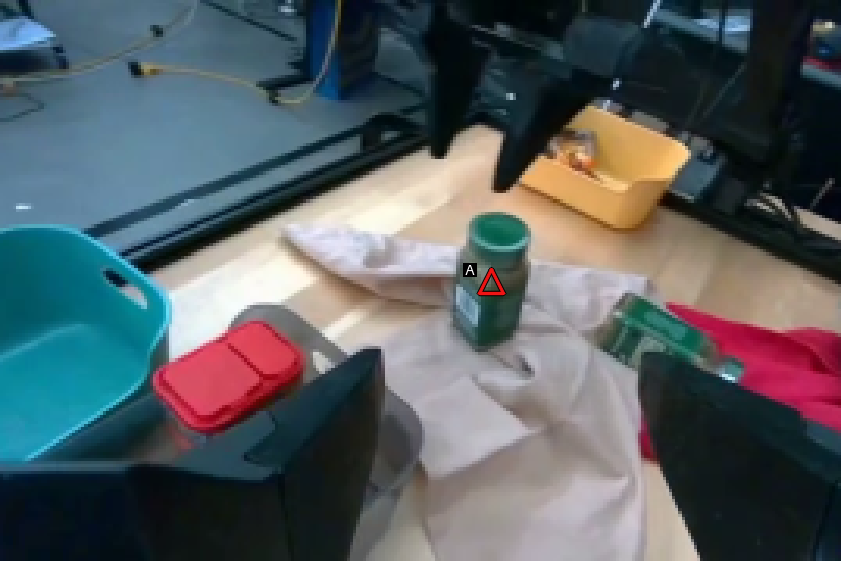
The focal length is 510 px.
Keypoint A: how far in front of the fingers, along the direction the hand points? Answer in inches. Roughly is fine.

9 inches

